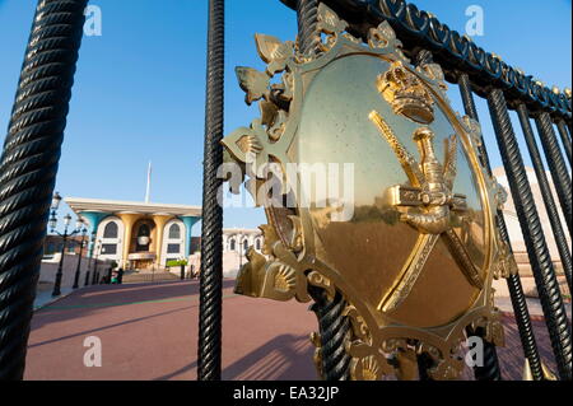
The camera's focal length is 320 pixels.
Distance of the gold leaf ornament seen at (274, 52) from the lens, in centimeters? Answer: 52.1
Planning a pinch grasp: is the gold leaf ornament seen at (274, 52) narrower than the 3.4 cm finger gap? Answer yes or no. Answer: no
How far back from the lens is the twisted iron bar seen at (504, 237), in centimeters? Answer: 78.9
